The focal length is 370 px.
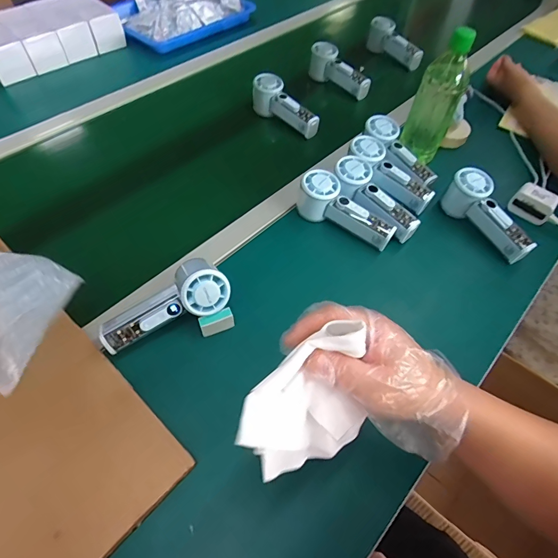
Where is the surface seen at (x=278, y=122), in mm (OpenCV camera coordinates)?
(-2, -312, 747)

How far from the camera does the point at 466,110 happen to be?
2.234ft

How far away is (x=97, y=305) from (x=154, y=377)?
0.233 metres

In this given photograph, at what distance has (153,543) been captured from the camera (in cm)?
34.0

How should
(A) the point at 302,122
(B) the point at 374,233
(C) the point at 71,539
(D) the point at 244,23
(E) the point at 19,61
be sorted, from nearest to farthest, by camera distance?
1. (C) the point at 71,539
2. (B) the point at 374,233
3. (A) the point at 302,122
4. (E) the point at 19,61
5. (D) the point at 244,23

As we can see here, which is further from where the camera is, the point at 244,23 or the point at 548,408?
the point at 244,23

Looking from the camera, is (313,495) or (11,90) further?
(11,90)

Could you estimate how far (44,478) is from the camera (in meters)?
0.334

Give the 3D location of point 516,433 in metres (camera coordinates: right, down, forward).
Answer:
(0.189, 0.122, 0.297)

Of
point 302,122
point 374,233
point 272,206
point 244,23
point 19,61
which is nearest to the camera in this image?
point 374,233

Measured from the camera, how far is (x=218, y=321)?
0.446 m

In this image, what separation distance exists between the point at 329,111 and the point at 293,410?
743 mm

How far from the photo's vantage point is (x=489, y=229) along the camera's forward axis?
0.550 meters

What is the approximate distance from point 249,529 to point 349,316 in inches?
9.42

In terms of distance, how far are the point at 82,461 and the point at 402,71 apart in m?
0.987

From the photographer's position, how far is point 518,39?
103.7 centimetres

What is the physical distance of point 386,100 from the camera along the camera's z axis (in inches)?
38.90

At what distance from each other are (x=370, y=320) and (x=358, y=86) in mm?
650

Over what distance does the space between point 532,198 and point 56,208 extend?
2.403 ft

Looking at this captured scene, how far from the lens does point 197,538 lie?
0.347 m

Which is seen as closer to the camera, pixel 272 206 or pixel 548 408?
pixel 272 206

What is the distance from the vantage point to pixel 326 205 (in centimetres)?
53.5

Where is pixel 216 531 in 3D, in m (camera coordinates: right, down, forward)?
(-0.058, 0.238, 0.352)
